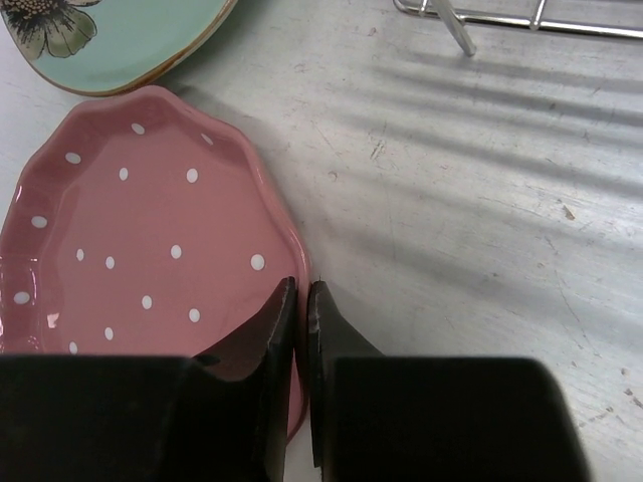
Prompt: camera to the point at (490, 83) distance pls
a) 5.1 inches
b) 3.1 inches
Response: a) 5.1 inches

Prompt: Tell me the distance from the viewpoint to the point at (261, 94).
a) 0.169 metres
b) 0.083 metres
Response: a) 0.169 metres

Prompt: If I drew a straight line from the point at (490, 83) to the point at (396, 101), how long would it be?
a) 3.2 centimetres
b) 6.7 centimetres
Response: a) 3.2 centimetres

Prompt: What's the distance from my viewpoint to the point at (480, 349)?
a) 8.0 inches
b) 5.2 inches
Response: b) 5.2 inches

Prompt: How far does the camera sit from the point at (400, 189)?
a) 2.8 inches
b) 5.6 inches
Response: b) 5.6 inches

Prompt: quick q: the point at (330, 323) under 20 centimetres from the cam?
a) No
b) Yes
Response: b) Yes

